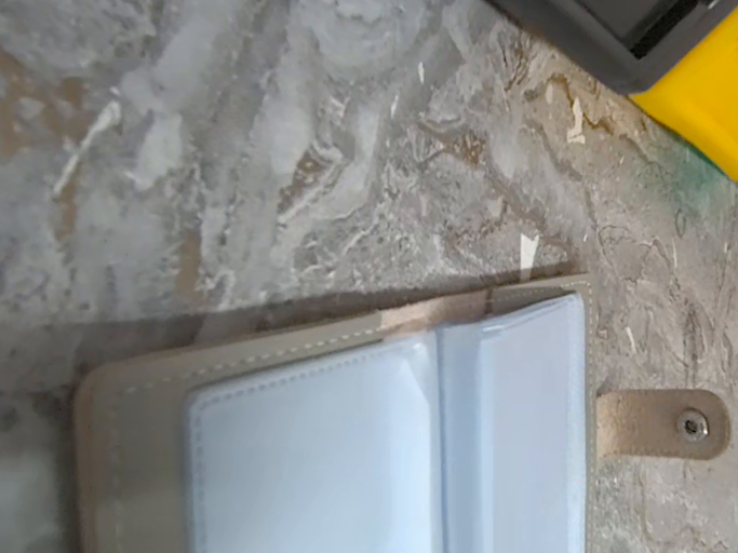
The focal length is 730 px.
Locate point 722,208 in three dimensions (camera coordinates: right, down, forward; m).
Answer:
(0.180, -0.031, 0.343)

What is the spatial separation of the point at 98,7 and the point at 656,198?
0.220 meters

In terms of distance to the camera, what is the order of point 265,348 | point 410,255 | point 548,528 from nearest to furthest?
point 265,348 → point 410,255 → point 548,528

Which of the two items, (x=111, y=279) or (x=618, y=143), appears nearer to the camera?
(x=111, y=279)

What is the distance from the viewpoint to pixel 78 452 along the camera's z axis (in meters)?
0.104

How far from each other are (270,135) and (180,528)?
0.061 m

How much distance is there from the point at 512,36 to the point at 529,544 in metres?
0.123

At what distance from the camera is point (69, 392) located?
10.8 centimetres

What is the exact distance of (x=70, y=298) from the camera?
0.353 feet

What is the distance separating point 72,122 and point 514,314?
0.104 metres

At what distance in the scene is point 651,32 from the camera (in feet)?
0.533

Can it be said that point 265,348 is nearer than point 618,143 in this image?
Yes

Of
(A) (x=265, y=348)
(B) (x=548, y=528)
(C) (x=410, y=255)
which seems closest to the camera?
(A) (x=265, y=348)

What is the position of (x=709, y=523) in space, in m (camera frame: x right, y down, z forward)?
(0.173, 0.118, 0.342)

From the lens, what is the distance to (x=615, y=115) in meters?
0.239

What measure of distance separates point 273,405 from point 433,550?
0.056 meters

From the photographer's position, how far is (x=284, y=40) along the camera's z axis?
132 millimetres

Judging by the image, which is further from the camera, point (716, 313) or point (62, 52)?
point (716, 313)

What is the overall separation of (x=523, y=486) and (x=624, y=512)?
108 millimetres

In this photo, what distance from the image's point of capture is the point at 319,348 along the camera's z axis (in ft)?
0.438

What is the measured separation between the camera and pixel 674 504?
30.1 centimetres

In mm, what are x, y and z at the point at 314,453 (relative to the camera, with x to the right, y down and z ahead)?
(-8, 29, 130)

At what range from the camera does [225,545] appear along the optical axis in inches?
4.65
